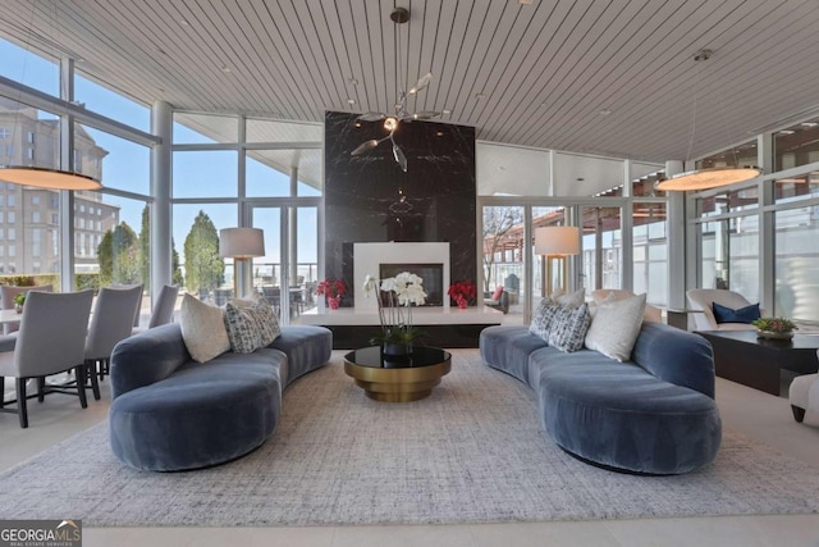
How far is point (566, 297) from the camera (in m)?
3.891
